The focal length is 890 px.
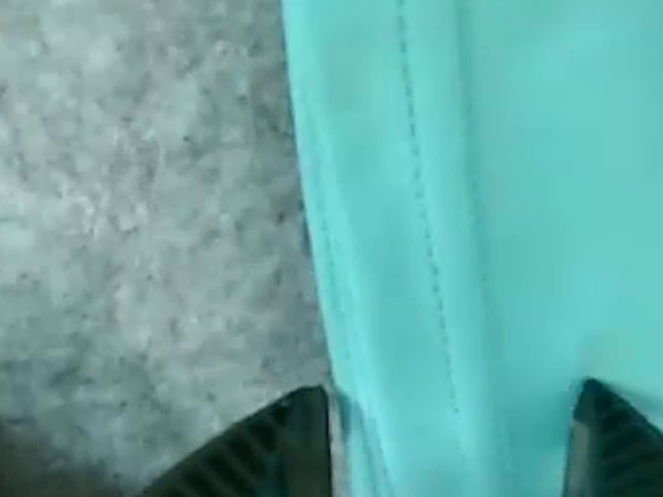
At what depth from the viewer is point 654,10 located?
95 millimetres

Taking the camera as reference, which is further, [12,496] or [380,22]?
[12,496]

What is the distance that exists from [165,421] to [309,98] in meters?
0.050

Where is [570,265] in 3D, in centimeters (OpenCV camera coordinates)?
(2.9, 0.2, 10.7)

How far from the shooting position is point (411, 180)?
99 mm

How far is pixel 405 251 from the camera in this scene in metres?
0.103

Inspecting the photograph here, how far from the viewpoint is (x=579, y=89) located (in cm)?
9.8

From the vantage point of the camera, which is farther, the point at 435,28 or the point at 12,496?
the point at 12,496

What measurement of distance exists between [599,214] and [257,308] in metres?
0.043

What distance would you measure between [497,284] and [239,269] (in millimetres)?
32

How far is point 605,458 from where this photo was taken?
10.2 centimetres

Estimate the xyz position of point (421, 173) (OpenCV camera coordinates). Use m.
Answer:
(0.010, -0.008, 0.099)

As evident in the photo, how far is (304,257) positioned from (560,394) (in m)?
0.038

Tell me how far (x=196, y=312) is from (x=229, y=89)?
29 millimetres

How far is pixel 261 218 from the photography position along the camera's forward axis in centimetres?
10.7

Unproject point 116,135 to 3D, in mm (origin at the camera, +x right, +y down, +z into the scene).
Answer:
(-25, -13, 103)

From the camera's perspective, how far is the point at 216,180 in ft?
0.344

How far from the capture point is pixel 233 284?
110mm

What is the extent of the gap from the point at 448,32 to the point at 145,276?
0.154ft

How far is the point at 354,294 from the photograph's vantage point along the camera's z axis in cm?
10.4
